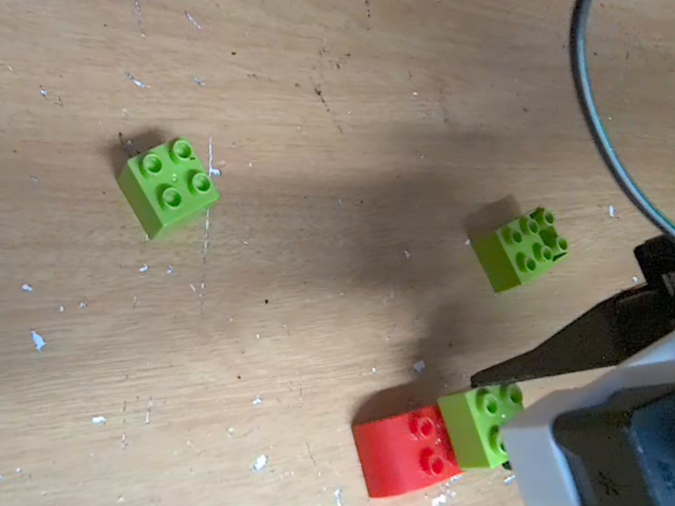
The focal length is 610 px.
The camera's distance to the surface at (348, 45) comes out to 0.37 m.
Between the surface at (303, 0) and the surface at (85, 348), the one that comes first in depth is the surface at (85, 348).
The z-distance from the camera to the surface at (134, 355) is 0.25 m.
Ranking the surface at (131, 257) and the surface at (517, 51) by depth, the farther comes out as the surface at (517, 51).
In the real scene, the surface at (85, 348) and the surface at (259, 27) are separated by 0.19 m, point to point.
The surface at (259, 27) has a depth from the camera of 0.34 m.
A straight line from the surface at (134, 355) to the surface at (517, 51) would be 0.34 m long.
